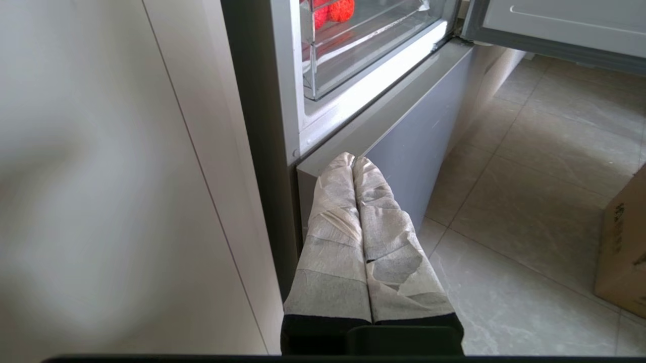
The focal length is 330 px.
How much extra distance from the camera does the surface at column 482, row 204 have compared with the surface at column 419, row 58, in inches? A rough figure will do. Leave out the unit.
31
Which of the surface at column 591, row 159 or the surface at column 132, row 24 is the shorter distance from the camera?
surface at column 132, row 24
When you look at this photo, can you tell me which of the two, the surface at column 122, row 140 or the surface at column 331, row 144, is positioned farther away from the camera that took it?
surface at column 331, row 144
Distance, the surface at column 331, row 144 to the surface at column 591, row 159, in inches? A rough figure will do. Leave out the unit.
70
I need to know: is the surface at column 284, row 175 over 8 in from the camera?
yes
